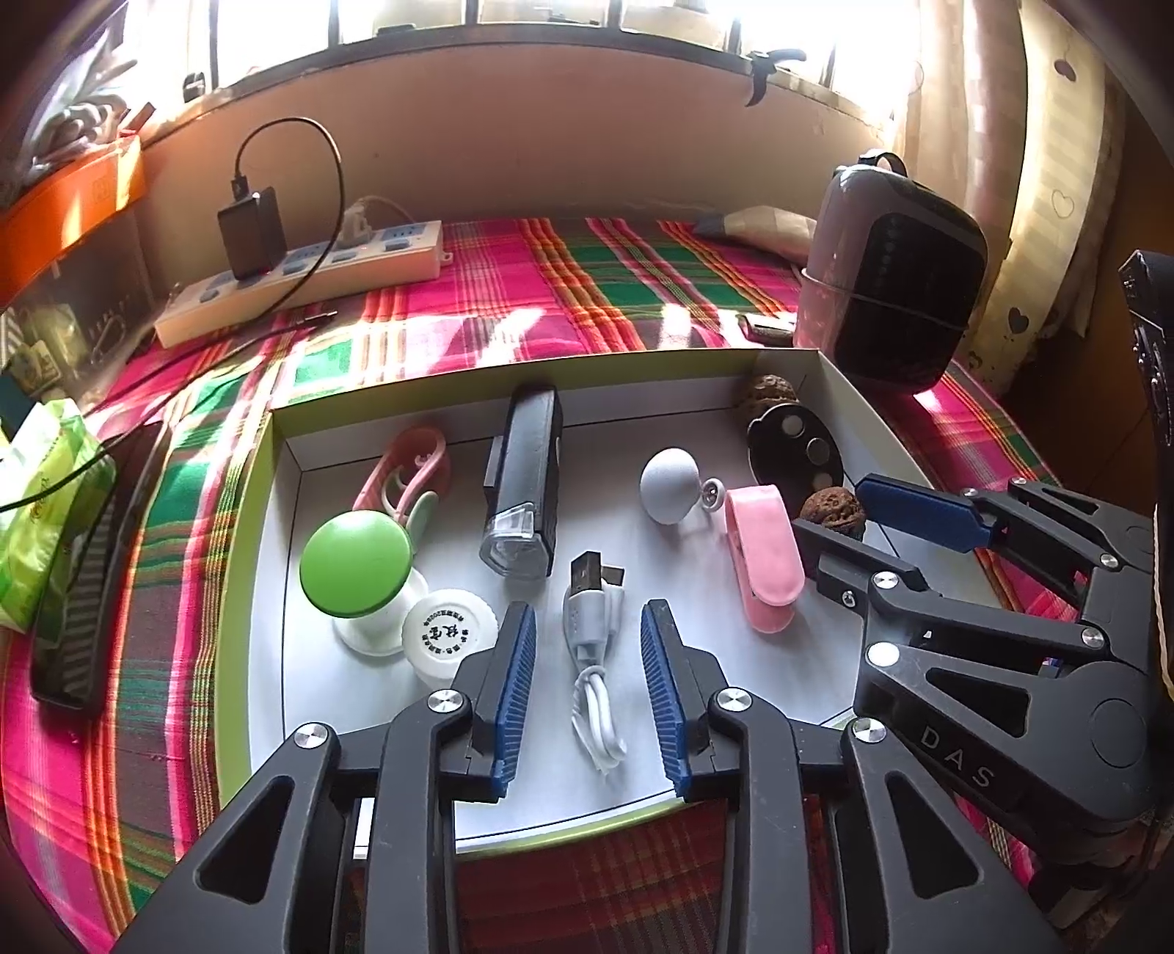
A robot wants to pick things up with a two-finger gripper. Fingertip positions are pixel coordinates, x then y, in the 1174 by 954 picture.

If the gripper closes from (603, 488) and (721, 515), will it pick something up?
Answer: No

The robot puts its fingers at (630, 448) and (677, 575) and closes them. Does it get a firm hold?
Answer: Yes

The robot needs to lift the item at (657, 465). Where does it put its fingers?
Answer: [[630, 459], [689, 562]]

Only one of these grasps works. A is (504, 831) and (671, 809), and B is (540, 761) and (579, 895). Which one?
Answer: B

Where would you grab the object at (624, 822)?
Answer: [[551, 782], [578, 873]]

